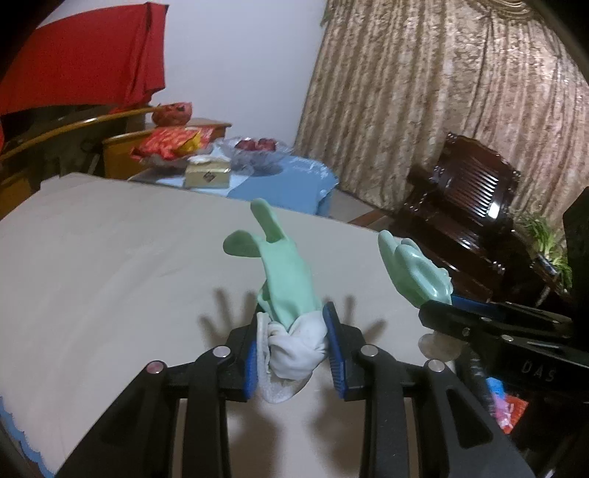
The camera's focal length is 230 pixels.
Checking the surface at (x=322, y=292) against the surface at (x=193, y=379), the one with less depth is the surface at (x=193, y=379).
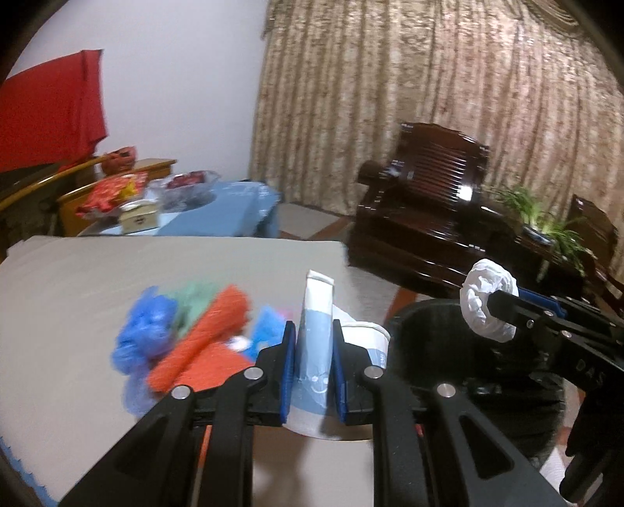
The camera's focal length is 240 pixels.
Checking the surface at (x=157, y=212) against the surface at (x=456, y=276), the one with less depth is the surface at (x=157, y=212).
